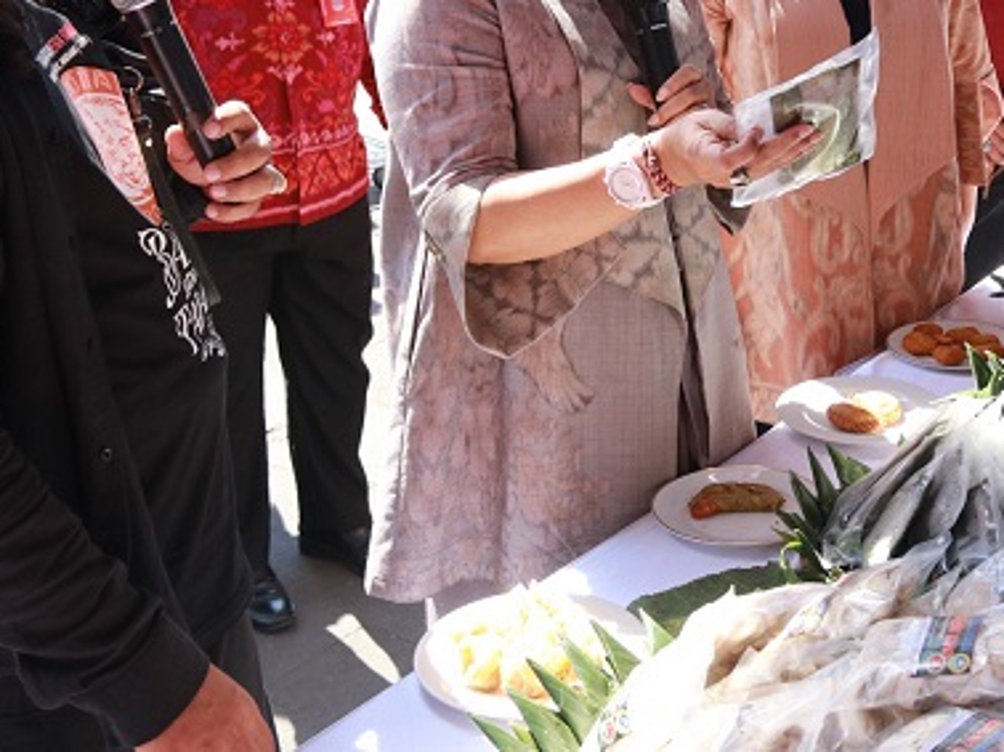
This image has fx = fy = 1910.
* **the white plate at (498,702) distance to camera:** 160 cm.
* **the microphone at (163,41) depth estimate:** 162 cm.
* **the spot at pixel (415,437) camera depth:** 189 cm.
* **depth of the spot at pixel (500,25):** 181 cm.
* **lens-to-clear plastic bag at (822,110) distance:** 178 cm.
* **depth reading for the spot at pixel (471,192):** 174 cm.
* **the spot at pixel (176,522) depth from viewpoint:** 166 cm.
